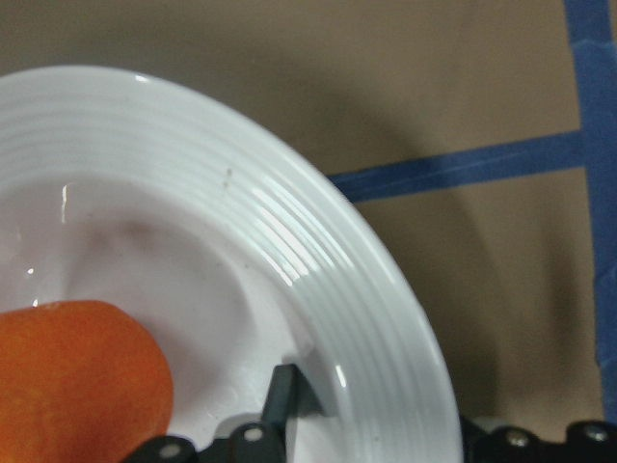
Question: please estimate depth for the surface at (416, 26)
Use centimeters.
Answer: Along the camera's viewing axis, the surface at (416, 26) is 12.6 cm out.

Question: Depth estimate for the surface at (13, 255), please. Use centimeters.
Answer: The surface at (13, 255) has a depth from the camera of 15.9 cm.

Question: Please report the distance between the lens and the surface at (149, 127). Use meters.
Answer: Along the camera's viewing axis, the surface at (149, 127) is 0.119 m out.

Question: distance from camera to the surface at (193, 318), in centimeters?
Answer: From where the picture was taken, the surface at (193, 318) is about 15.6 cm away.

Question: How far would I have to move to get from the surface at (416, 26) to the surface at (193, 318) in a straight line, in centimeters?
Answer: The surface at (193, 318) lies at a distance from the surface at (416, 26) of about 11.7 cm.

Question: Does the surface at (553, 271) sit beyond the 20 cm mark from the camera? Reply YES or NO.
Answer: NO

